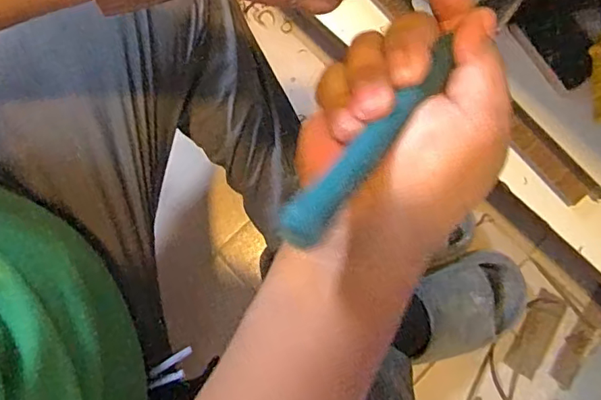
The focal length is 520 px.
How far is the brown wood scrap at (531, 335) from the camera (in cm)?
68.4
